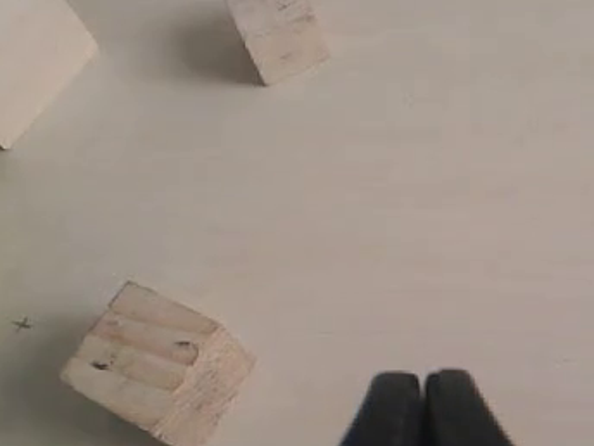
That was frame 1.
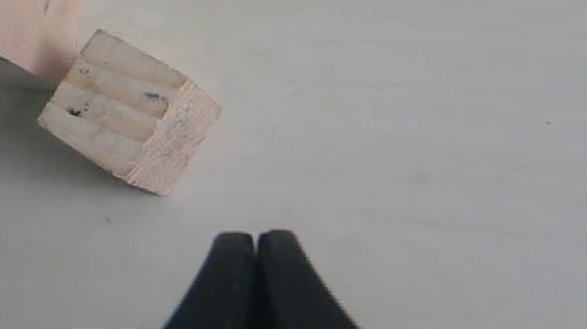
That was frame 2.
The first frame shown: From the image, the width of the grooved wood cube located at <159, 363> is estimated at 69 mm.
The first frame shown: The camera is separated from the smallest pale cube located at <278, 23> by 443 mm.
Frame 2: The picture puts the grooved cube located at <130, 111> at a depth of 285 mm.
